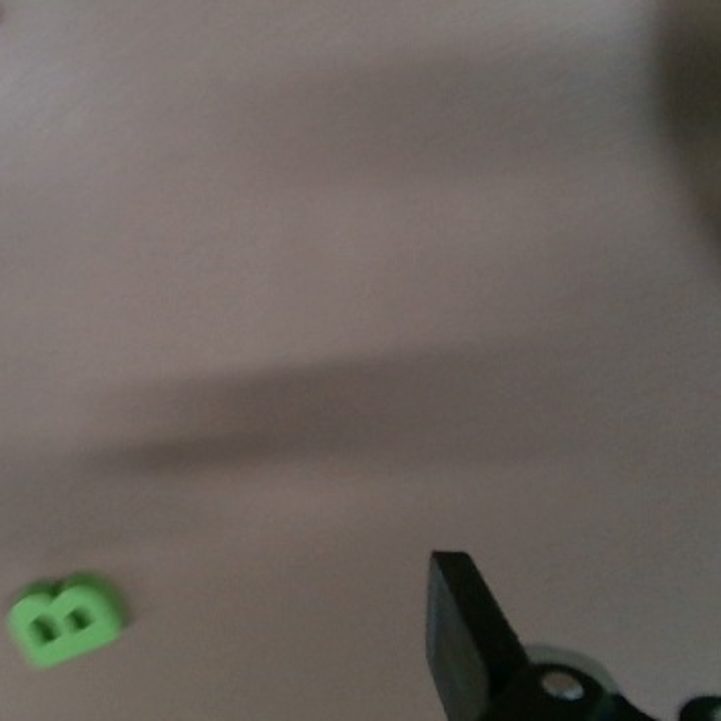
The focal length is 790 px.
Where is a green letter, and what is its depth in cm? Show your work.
Pixel: (68, 620)
Edges: (11, 637), (121, 595)
Span in the image = sqrt((121 - 11)^2 + (637 - 595)^2) = 118 px
Real span ≈ 3.6 cm
Depth = focal length * real span / span in the image = 790 * 3.6 / 118 = 24.1 cm
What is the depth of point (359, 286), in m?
0.223
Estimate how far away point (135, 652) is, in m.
0.255
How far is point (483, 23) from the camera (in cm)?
20.5
